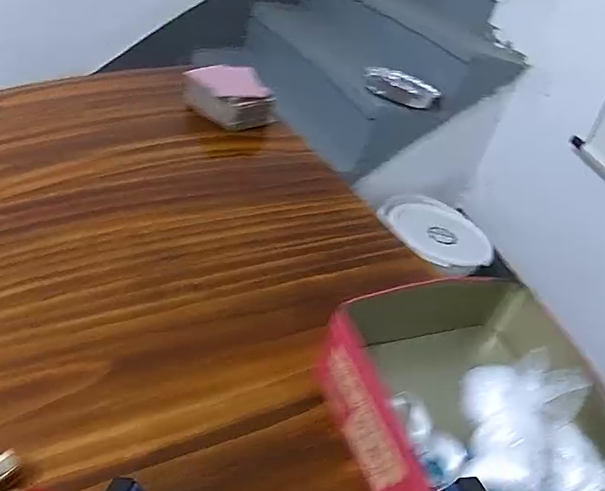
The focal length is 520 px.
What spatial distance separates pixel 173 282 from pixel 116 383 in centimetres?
10.2

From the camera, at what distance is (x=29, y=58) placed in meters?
1.573

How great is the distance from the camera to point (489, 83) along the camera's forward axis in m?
1.301

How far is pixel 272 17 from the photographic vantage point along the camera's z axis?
177.3cm

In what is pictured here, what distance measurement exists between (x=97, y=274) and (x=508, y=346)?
33.6cm

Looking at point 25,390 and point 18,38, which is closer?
point 25,390

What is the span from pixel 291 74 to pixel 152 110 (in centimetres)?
110.9

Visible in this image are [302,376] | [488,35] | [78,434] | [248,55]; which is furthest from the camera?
[248,55]

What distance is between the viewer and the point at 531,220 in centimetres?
133.5

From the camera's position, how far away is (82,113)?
22.74 inches

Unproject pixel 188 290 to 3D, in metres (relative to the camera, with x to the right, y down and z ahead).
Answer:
(-0.086, 0.032, 0.382)

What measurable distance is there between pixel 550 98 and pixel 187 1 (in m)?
1.263

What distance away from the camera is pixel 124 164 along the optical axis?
1.641 ft

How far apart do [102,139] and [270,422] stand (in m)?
0.380

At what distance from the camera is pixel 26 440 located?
0.846ft

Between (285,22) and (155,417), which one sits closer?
(155,417)

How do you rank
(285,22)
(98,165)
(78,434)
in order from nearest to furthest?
(78,434) < (98,165) < (285,22)

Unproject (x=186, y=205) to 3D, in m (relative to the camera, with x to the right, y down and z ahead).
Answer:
(-0.105, -0.038, 0.465)

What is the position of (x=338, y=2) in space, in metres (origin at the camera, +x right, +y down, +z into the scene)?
(0.129, -0.884, 1.720)

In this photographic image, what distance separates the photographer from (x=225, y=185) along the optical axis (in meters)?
0.502

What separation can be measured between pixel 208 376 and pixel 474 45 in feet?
4.187

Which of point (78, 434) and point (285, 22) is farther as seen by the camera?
point (285, 22)

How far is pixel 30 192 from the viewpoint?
1.446 feet
